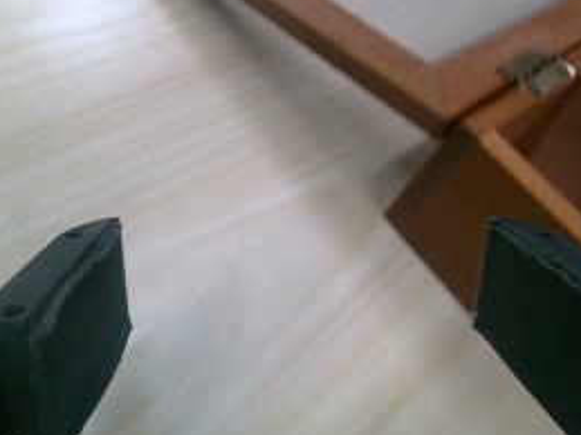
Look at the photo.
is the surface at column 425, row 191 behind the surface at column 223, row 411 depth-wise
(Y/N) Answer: Y
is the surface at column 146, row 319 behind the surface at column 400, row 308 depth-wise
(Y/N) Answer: N
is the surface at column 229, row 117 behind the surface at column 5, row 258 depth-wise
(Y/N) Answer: Y
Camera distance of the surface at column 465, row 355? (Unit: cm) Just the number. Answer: 16
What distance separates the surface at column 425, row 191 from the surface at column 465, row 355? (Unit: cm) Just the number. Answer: 5
